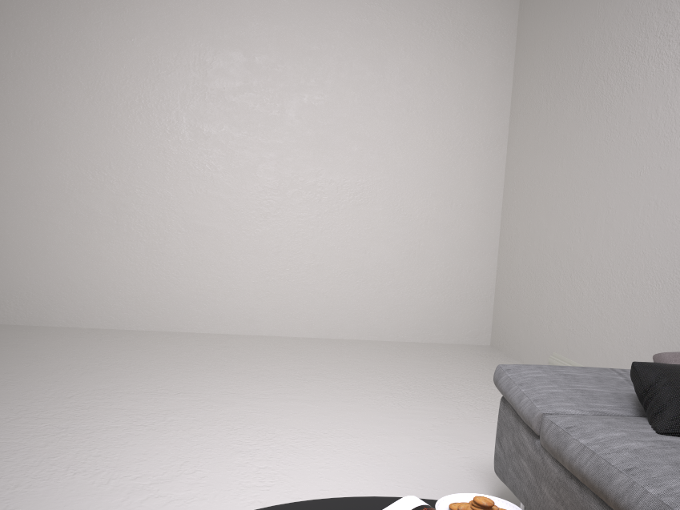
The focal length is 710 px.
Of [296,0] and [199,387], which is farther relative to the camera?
[296,0]

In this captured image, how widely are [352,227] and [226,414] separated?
2.54 metres

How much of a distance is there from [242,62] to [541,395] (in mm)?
4033

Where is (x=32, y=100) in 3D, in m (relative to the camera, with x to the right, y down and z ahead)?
(-2.26, -1.14, 5.34)

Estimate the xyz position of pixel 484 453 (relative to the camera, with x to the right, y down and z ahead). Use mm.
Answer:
(635, 874, 3090)

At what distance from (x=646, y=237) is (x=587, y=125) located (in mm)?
1049

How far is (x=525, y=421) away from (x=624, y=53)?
8.82 ft

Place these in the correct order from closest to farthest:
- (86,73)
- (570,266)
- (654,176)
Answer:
1. (654,176)
2. (570,266)
3. (86,73)

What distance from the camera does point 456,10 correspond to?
224 inches

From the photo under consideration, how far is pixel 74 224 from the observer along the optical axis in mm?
5431

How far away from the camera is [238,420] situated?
3357mm

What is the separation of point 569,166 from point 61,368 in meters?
3.39

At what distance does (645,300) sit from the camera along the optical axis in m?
3.63

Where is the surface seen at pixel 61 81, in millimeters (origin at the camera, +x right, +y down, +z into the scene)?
(-2055, -1283, 5356)

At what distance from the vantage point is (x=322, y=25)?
556 centimetres

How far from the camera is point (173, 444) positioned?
9.74 ft

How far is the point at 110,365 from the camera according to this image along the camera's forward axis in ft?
14.1

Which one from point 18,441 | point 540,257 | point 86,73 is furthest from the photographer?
point 86,73

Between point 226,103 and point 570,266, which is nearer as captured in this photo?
point 570,266

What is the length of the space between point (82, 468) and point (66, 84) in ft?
11.7

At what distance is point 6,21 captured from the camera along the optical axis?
5.28 meters

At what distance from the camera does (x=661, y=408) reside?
1953 mm
